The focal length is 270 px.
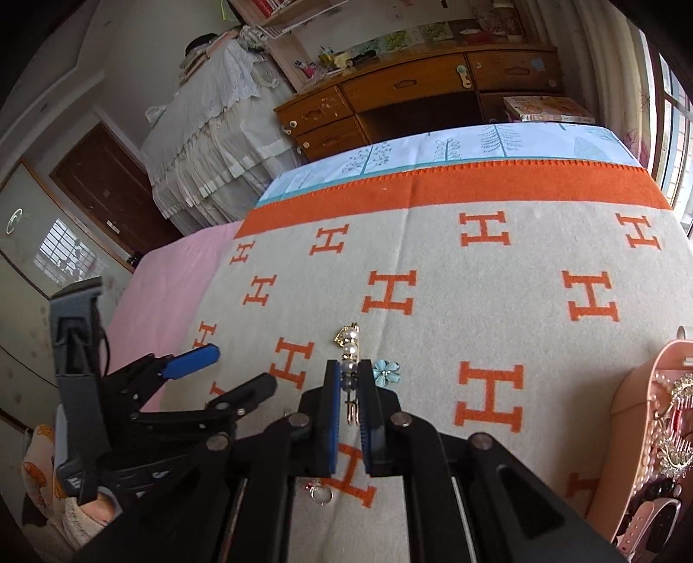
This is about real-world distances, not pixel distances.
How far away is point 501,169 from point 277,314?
30.5 centimetres

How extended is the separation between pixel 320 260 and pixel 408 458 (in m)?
0.249

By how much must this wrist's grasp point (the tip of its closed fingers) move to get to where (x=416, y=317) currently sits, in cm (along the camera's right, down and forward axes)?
(5.3, -2.1, 7.4)

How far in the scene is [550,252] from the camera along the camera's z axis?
0.170 meters

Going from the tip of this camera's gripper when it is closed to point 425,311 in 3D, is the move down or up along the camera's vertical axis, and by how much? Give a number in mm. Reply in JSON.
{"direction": "up", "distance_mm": 26}

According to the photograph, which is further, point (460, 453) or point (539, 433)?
point (539, 433)

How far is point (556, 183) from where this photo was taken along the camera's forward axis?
19.6 cm

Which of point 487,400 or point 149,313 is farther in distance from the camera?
point 149,313

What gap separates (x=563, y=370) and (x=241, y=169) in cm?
146.1

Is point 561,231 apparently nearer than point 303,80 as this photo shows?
Yes

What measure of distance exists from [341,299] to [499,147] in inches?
11.24

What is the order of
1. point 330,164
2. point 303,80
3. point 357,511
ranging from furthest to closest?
point 303,80
point 330,164
point 357,511

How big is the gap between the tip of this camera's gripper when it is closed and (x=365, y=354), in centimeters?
7.9

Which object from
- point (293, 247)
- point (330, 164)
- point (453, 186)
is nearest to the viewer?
point (453, 186)

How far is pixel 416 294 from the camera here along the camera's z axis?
0.214m

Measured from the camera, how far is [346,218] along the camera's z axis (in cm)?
31.5

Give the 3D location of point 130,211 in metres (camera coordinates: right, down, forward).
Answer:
(-2.543, -1.011, 2.193)

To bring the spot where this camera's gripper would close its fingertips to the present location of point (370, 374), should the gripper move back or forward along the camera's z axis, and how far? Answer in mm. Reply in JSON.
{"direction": "back", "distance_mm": 19}

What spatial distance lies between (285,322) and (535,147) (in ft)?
1.254

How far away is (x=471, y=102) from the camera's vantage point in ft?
2.283

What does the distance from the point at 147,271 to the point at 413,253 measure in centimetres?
155.6

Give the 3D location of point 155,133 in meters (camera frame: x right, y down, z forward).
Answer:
(-1.471, -1.261, 1.321)

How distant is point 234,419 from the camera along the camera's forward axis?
0.134 metres

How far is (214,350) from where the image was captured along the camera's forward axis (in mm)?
220

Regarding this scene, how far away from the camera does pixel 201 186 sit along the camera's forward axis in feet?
4.422

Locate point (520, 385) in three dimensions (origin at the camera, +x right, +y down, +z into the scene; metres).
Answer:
(0.112, 0.056, 0.139)

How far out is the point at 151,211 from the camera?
2.417 meters
